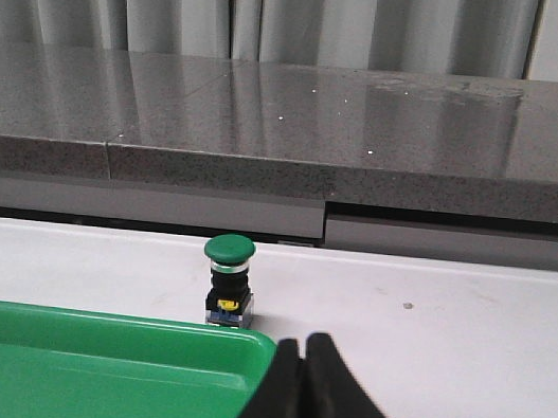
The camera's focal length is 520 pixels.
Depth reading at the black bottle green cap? 386 mm.
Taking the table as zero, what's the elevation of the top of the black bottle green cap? 77 mm.
